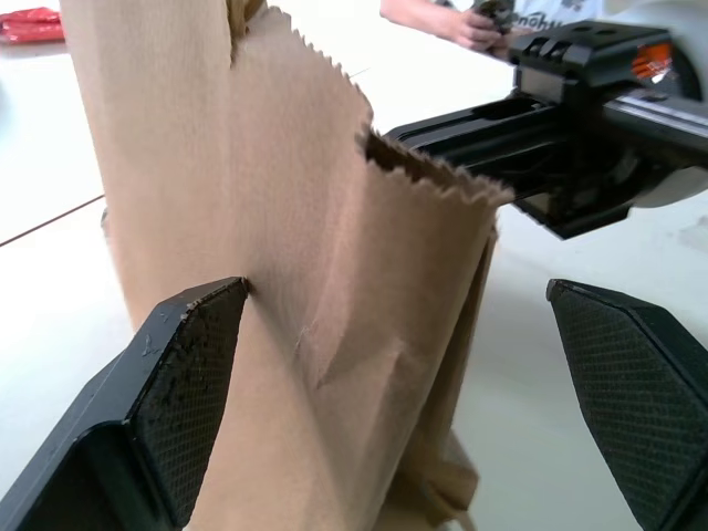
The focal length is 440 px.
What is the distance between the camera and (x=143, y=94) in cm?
11.1

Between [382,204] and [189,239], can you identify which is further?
[189,239]

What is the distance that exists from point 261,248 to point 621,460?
3.05 inches

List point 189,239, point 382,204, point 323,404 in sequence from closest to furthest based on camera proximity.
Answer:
point 382,204
point 323,404
point 189,239

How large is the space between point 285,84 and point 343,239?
0.029 metres

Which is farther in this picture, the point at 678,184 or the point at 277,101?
the point at 678,184

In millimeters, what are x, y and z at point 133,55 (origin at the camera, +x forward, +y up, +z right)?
(108, 53, -55)

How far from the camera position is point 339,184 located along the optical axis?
6.8cm

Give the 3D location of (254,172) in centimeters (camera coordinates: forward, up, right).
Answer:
(8.7, 1.9, -2.0)

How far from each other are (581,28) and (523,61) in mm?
18

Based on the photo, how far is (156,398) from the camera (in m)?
0.060

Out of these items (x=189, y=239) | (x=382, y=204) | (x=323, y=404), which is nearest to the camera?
(x=382, y=204)

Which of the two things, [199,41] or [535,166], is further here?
[535,166]

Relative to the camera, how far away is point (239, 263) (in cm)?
10.1

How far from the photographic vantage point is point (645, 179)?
0.425ft

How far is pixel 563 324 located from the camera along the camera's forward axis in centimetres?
9.4

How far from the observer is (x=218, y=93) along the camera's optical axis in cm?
8.9

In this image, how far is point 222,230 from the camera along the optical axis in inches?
4.07

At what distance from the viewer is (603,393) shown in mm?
79

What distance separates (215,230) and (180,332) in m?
0.043

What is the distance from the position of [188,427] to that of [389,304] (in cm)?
3.7

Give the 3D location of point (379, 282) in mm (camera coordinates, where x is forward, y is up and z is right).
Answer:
(66, -2, 4)

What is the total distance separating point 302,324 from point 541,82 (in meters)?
0.105
